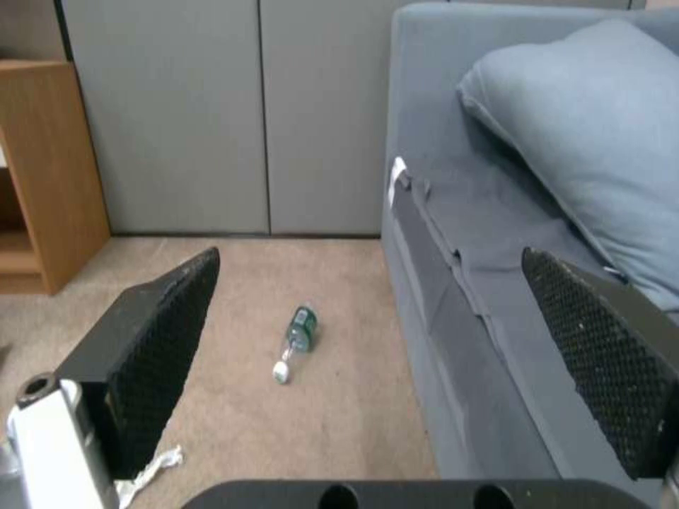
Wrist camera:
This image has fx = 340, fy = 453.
distance from the point at (x=227, y=116) to the small bottle @ (x=297, y=338) is roughly 0.638 meters
The small bottle @ (x=297, y=338) lies at roughly 0.775 meters from the camera.
Between the point at (x=607, y=214) and the point at (x=559, y=63), the one lying at greater depth is the point at (x=559, y=63).
Of the point at (x=468, y=95) and the point at (x=105, y=86), the camera is farther from the point at (x=105, y=86).
Between the point at (x=530, y=53) and the point at (x=227, y=116), the object deeper in the scene is the point at (x=227, y=116).
The depth of the point at (x=373, y=44) is 1.035 meters.
A straight line from the point at (x=559, y=63) to the point at (x=105, y=86) would be 1.230 meters long.
